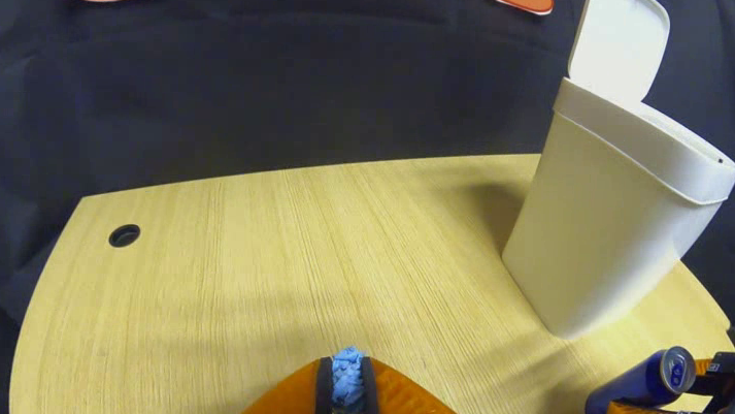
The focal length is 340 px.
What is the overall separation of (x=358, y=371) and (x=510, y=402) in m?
0.273

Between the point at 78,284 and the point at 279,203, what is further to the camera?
the point at 279,203

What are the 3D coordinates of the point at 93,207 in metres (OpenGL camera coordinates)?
(-0.467, 0.007, -0.422)

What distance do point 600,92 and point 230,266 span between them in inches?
21.24

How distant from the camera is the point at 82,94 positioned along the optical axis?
31.1 cm

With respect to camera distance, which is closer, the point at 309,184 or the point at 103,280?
the point at 103,280

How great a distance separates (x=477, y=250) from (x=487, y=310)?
11.1 centimetres

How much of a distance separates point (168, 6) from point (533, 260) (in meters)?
0.591

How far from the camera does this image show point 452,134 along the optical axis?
1.929 feet

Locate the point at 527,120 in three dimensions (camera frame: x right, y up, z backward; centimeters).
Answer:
(33.0, 20.4, -60.3)

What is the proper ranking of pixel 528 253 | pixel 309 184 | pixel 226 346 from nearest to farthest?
pixel 226 346, pixel 528 253, pixel 309 184

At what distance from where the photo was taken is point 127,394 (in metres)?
0.220

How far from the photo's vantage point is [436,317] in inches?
14.07

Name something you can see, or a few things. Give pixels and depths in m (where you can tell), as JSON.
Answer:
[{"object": "wooden table", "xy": [199, 288], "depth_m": 0.353}, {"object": "small blue crumpled paper", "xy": [347, 369], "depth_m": 0.125}, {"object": "white bin", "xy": [611, 226], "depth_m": 0.258}, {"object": "blue pop can", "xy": [637, 383]}]

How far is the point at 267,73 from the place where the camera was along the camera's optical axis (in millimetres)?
404

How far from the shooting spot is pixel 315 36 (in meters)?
0.383

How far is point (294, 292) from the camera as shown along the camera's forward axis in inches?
14.48

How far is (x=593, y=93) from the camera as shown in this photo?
0.251m
